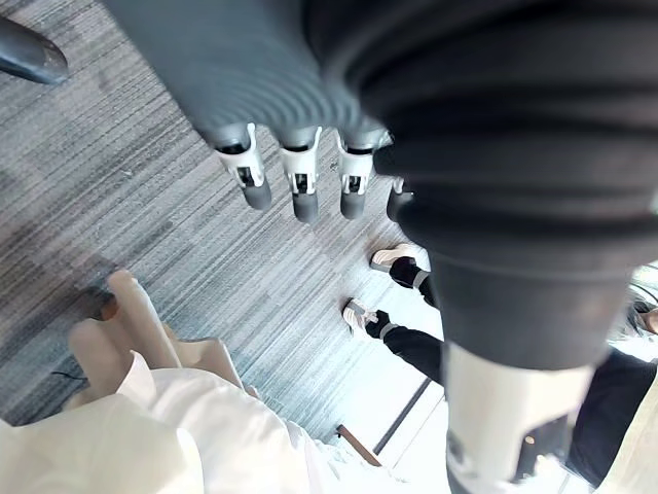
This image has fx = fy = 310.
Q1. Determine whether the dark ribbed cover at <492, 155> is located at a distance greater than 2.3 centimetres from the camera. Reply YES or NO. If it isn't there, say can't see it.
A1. YES

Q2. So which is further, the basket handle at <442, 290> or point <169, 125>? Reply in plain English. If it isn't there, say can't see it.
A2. can't see it

